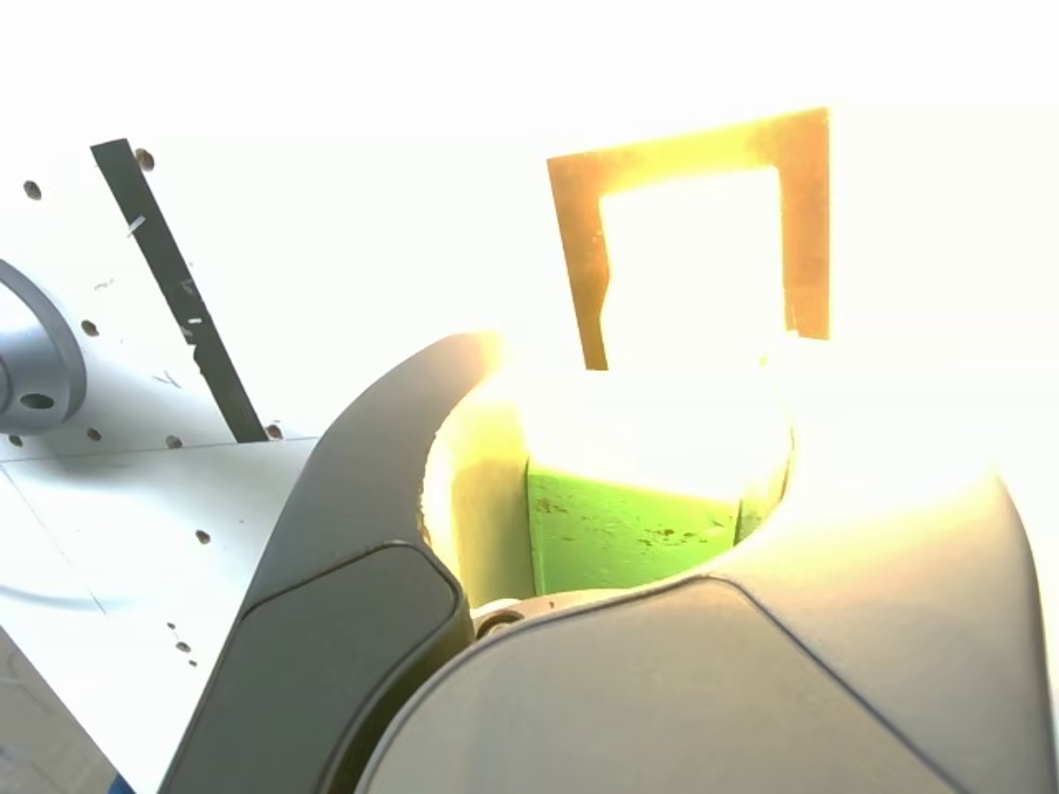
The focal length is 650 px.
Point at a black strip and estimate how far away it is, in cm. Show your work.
Position in the image: (116, 157)
Edge pixels: (107, 143), (255, 440)
Size in pixels = √((255 - 107)² + (440 - 143)²) = 332 px
Physical size ≈ 14.8 cm
Depth = focal length × physical size / size in pixels = 650 × 14.8 / 332 = 29.0 cm
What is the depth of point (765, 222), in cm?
23.1
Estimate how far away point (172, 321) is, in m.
0.307
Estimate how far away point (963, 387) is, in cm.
24.6
